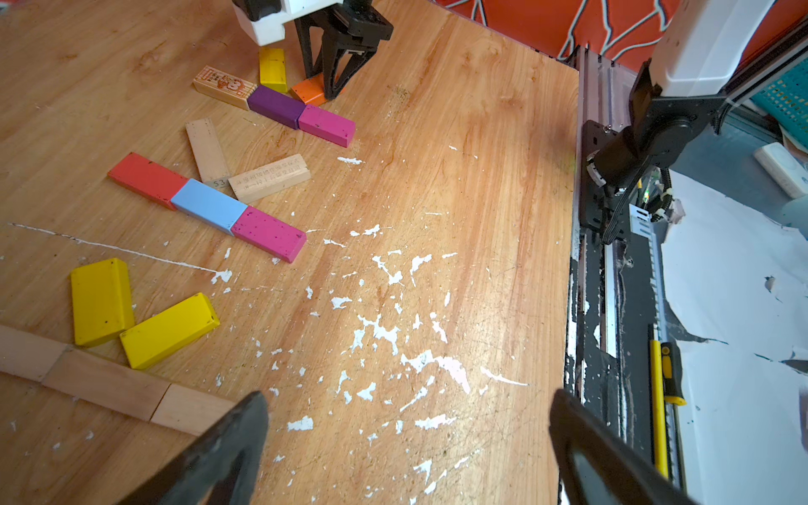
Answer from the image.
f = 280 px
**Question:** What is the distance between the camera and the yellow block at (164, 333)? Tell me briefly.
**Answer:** Roughly 8.7 inches.

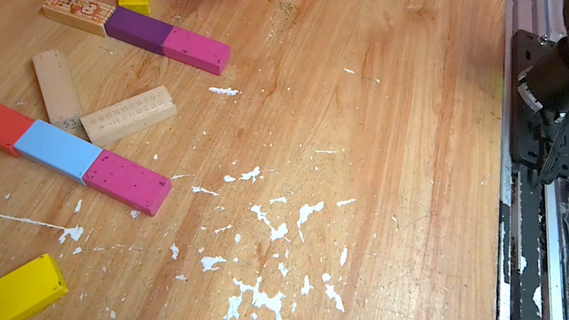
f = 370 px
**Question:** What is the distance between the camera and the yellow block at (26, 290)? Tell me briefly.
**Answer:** Roughly 9.8 inches.

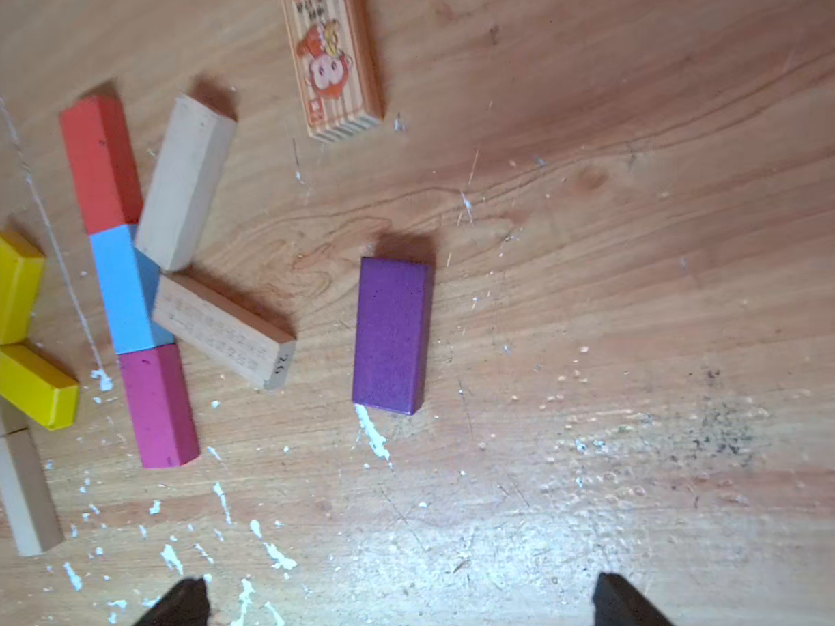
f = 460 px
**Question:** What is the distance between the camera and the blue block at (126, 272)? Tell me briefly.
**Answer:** Roughly 9.3 inches.

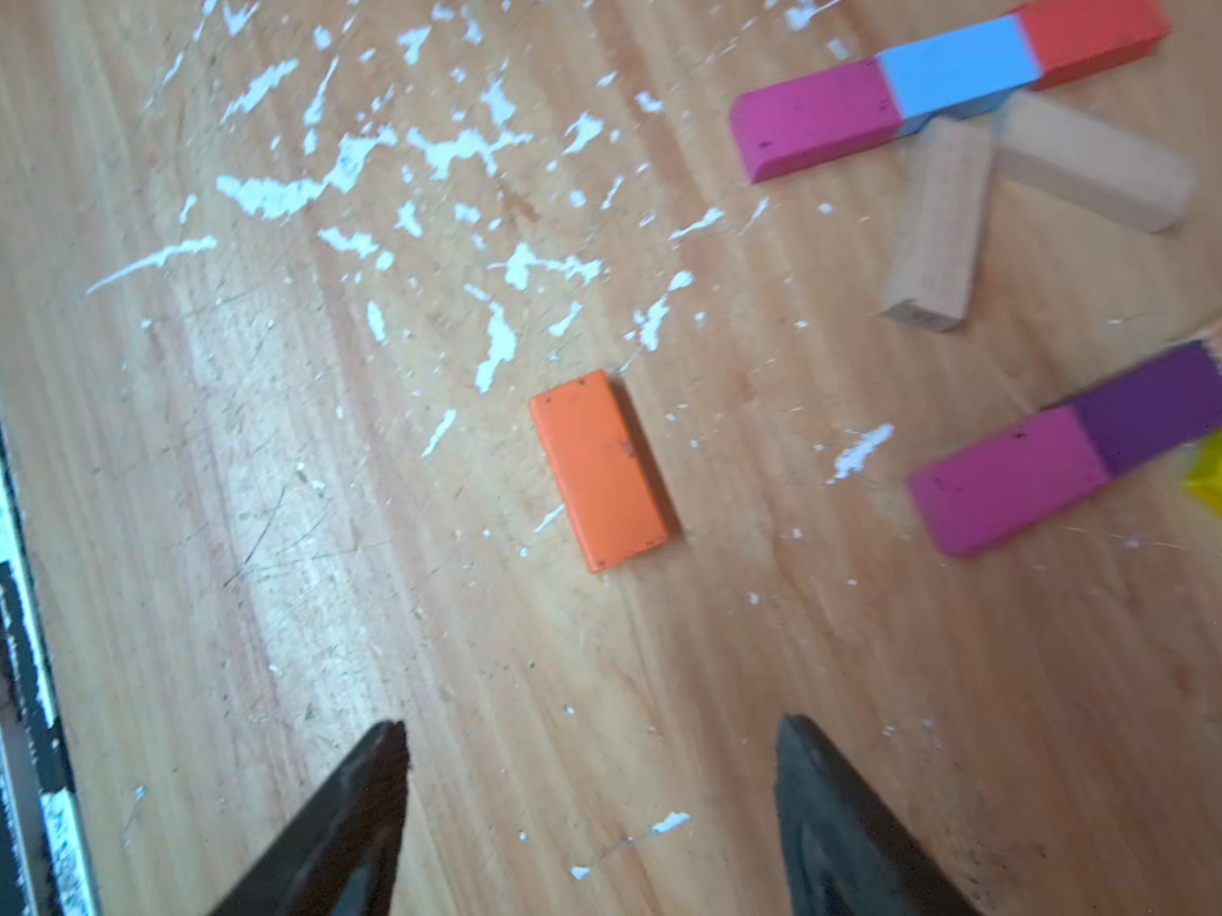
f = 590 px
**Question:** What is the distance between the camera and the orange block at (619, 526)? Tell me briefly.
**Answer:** Roughly 8.1 inches.

